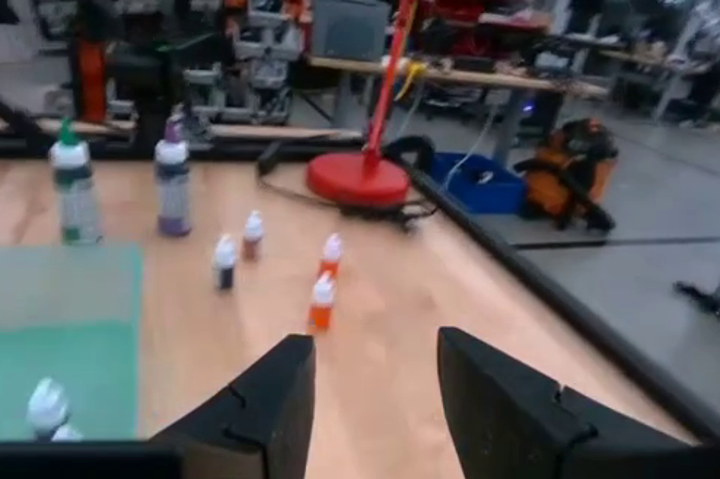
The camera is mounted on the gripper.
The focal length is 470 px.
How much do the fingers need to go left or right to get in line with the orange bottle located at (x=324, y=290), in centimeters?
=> Left 1.8 cm.
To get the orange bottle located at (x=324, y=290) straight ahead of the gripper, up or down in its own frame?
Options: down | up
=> down
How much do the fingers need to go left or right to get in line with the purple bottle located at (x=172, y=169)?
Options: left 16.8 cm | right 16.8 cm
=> left 16.8 cm
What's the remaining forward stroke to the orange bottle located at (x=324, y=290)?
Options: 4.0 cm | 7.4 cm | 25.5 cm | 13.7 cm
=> 25.5 cm
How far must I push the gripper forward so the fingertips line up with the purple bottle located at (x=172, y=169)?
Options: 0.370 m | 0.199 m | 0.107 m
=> 0.370 m
